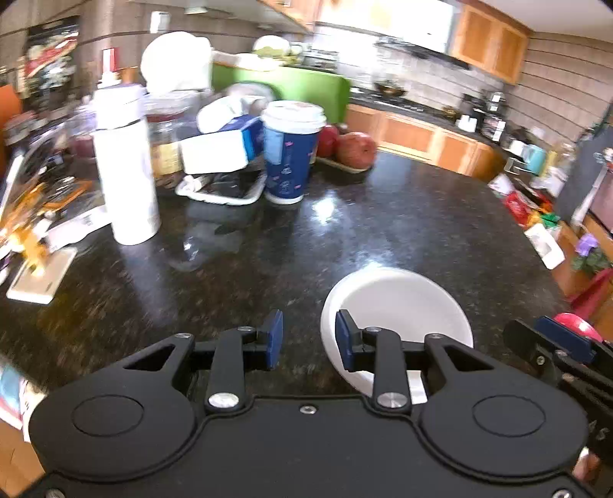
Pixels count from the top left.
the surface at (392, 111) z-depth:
2.4 m
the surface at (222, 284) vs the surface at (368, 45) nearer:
The surface at (222, 284)
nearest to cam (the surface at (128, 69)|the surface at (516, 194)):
The surface at (128, 69)
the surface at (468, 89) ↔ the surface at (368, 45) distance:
1.3 m
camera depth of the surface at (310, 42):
2.5 m
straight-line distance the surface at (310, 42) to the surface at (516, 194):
2.5 m
